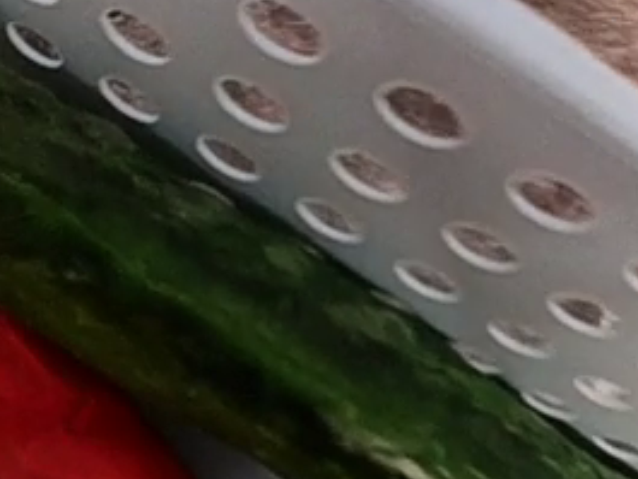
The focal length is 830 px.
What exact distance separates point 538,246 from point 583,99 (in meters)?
0.023

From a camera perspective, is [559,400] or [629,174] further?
[559,400]

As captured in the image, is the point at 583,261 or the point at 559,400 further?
the point at 559,400

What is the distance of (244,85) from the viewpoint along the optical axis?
80mm

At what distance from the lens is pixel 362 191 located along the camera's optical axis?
8.7 cm

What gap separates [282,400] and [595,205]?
0.046 metres

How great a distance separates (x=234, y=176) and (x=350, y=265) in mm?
19

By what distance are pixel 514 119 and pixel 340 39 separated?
0.051ft

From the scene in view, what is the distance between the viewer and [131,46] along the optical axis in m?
0.084

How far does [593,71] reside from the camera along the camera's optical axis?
6.2 cm

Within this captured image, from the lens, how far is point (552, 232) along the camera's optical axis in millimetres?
76

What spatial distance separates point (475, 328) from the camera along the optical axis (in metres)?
0.103

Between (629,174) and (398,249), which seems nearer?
(629,174)

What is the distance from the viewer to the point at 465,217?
0.082 metres

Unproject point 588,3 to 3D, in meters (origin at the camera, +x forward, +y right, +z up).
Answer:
(0.173, 0.059, 0.054)

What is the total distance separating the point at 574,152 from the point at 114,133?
0.178 feet

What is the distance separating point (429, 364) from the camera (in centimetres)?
10.6

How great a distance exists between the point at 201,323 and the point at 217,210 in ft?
0.045

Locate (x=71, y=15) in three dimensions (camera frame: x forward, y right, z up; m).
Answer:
(0.083, -0.026, 0.024)

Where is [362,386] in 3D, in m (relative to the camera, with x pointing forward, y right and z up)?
(0.099, 0.005, -0.018)

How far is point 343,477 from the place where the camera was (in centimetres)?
10.4
